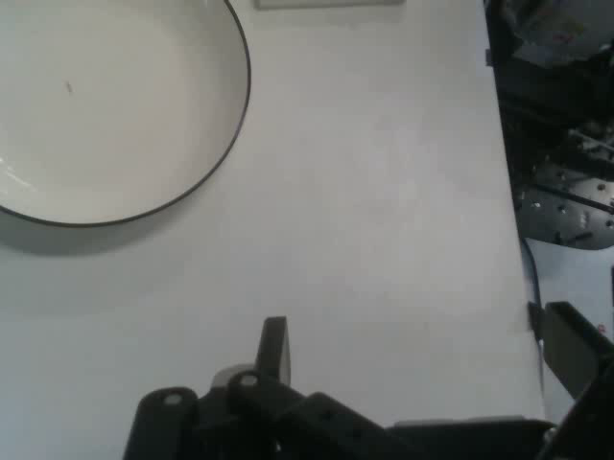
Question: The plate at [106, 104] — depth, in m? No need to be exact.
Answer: Depth: 0.35 m.

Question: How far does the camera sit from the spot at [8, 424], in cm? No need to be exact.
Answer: Approximately 32 cm.

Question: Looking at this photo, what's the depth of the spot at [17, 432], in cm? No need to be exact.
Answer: Maybe 32 cm.

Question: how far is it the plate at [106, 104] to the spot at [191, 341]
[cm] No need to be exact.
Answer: Estimated: 15 cm.

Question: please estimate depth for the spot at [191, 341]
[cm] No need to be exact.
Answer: It's about 34 cm away.

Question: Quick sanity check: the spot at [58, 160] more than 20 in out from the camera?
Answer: no

